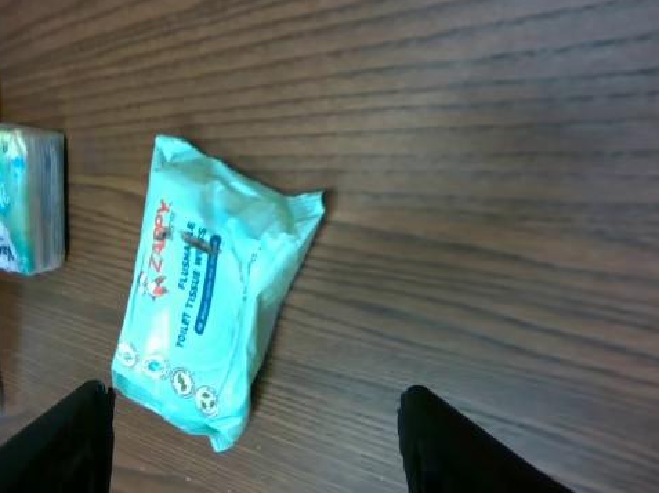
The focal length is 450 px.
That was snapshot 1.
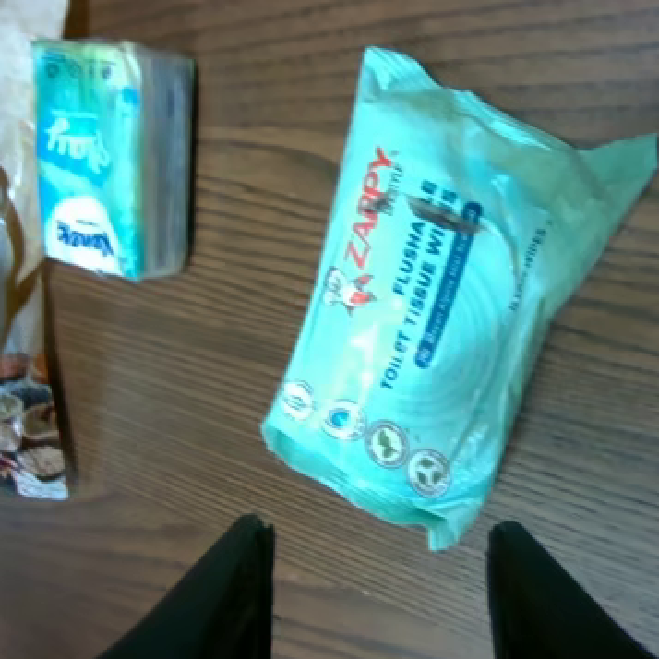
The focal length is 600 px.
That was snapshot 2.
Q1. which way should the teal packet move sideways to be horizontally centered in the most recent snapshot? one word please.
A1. left

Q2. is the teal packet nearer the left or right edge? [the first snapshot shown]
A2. left

